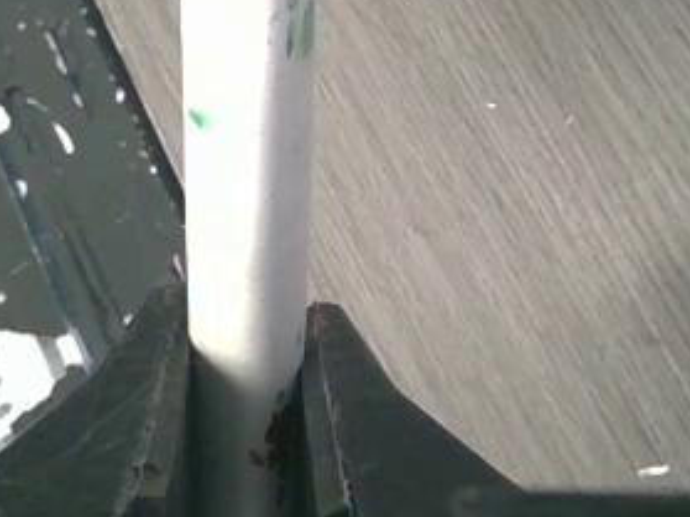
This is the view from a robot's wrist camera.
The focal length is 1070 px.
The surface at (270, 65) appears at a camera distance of 10 centimeters.
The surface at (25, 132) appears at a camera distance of 40 centimeters.
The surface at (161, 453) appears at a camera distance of 9 centimeters.
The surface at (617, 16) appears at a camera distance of 30 centimeters.
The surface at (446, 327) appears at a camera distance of 32 centimeters.
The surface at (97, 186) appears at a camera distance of 38 centimeters.
